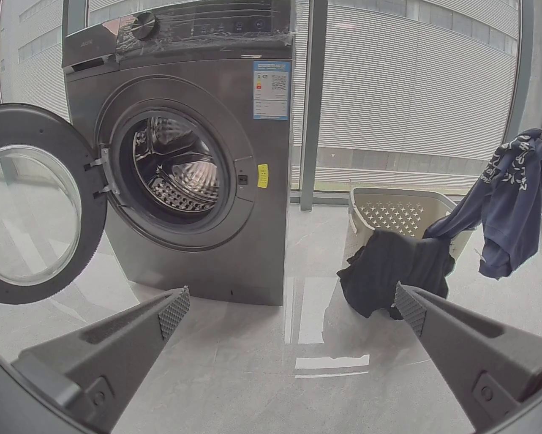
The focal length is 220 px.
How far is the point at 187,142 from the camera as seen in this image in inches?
29.23

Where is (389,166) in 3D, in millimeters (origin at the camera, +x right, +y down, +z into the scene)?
(733, -297, 1214)

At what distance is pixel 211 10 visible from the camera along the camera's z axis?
0.283 metres

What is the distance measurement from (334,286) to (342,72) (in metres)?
1.019

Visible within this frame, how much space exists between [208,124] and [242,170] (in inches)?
4.84

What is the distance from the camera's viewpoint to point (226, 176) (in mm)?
477

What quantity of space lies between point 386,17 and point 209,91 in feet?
3.606

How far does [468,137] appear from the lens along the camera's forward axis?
1048mm

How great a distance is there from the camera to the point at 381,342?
0.595 metres

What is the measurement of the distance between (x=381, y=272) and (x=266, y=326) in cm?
38.6

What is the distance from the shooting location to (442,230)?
1.568 ft

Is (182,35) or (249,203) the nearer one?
(182,35)

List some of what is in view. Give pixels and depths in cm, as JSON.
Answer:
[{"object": "drum", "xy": [177, 173], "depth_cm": 80.1}]

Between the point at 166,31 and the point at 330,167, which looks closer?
the point at 166,31

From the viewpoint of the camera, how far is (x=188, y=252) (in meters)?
0.616

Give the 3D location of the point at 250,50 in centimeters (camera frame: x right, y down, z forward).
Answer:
(-4.2, -29.3, 32.0)

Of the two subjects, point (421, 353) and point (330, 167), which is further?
point (330, 167)

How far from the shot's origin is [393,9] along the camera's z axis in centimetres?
70.0
